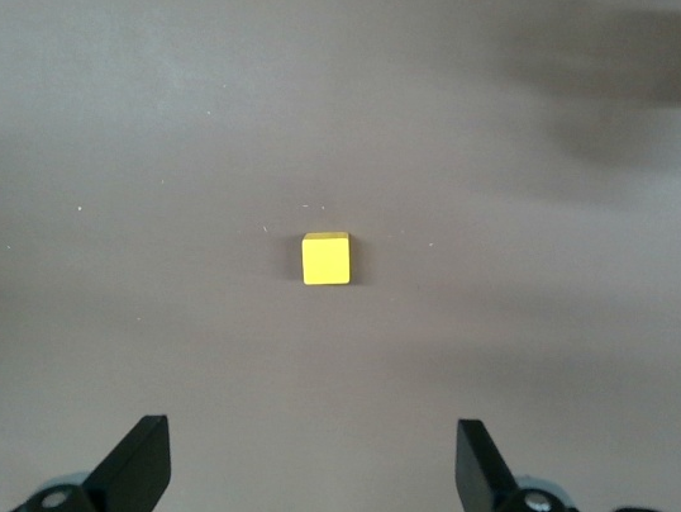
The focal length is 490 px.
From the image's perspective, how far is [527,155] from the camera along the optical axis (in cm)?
53.9

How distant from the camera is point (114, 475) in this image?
0.385 ft

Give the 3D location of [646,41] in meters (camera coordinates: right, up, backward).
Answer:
(0.327, 0.230, -0.511)

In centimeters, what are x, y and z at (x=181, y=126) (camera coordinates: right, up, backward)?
(-17.8, 14.6, -55.1)

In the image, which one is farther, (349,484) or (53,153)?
(349,484)

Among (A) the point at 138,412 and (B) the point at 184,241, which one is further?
(A) the point at 138,412

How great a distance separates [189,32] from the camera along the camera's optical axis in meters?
0.532

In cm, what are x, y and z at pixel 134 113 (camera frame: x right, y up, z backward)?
(-23.1, 16.0, -55.1)

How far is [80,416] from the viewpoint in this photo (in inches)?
24.55

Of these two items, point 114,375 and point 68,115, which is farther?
point 114,375

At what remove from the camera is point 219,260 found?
0.578m

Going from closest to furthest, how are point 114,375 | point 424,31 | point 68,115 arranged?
1. point 424,31
2. point 68,115
3. point 114,375

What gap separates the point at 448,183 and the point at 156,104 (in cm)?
33.9

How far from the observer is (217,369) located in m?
0.603

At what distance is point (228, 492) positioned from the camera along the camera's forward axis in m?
0.634

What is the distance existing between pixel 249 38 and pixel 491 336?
17.13 inches

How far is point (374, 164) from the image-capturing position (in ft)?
1.799

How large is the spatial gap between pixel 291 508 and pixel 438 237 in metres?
0.397

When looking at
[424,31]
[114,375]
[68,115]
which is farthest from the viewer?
[114,375]

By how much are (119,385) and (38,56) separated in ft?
1.293

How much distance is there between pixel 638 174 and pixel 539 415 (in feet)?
1.001

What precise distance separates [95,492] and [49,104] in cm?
56.3

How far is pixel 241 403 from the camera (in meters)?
0.610
